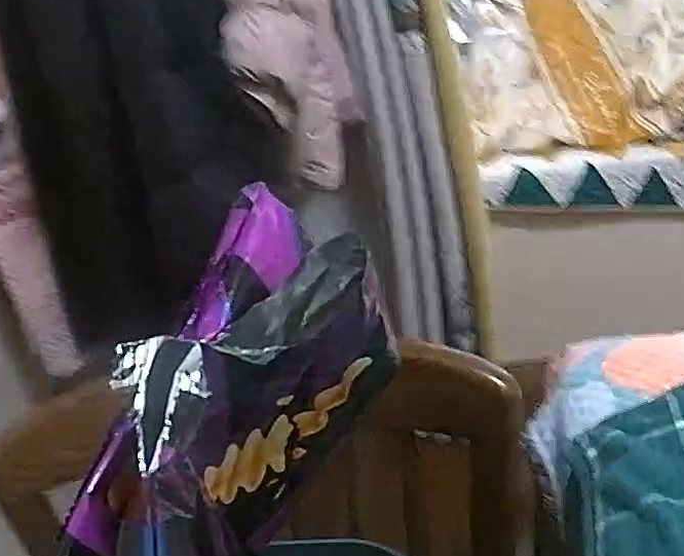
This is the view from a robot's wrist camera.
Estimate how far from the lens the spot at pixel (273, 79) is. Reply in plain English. The z-distance from the camera to the spot at pixel (273, 79) is 101.5 centimetres.
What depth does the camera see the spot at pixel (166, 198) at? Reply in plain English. The camera depth at the spot at pixel (166, 198) is 89.6 centimetres.
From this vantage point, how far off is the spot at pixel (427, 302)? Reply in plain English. By my estimate, the spot at pixel (427, 302) is 147.3 centimetres from the camera.
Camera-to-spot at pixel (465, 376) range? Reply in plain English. The estimated depth of the spot at pixel (465, 376) from the camera is 55.3 centimetres.
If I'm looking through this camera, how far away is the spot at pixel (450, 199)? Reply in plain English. Measured from the camera, the spot at pixel (450, 199) is 138.8 centimetres away.
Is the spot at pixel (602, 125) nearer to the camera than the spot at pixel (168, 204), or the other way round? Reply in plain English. Of the two, the spot at pixel (168, 204) and the spot at pixel (602, 125), the one nearest the camera is the spot at pixel (168, 204).
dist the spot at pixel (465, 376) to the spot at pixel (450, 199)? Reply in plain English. The distance of the spot at pixel (465, 376) from the spot at pixel (450, 199) is about 86.9 centimetres.
